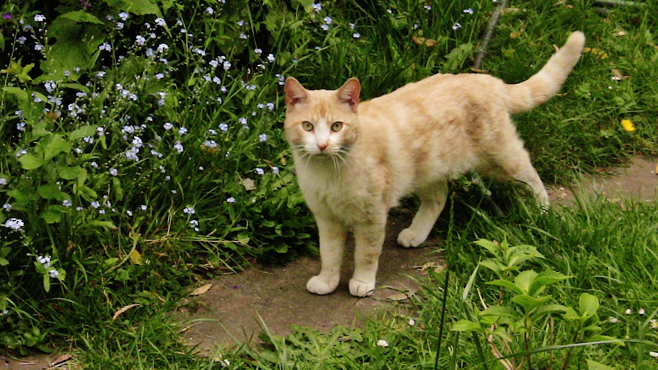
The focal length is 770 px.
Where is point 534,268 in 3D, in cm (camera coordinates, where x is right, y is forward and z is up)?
(88, 329, -36)

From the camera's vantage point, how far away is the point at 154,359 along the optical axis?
2971mm

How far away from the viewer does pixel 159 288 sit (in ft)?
10.9

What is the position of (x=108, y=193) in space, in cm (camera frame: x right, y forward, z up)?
(-97, 336, -4)

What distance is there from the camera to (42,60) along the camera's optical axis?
3.63 metres

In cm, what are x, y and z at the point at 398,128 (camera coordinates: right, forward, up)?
(31, 341, 25)

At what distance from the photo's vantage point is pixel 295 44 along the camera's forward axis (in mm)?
4305

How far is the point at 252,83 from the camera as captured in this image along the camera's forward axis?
4.07 meters

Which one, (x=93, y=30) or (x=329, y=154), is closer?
(x=329, y=154)

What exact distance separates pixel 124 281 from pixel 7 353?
52 cm

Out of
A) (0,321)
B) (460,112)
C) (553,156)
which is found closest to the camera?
(0,321)

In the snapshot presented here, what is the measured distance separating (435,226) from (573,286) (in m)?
0.91

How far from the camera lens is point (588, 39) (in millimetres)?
5098

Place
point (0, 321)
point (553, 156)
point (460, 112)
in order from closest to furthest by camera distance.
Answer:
point (0, 321) < point (460, 112) < point (553, 156)

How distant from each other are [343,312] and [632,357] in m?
1.17

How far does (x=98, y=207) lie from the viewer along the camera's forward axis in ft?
11.0

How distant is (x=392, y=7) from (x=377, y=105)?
1.44 metres

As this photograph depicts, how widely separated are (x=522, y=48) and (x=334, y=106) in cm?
209

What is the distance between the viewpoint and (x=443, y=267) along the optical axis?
3547mm

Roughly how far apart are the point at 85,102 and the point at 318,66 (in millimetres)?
1381

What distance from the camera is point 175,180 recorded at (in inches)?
139

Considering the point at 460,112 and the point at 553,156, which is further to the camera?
the point at 553,156
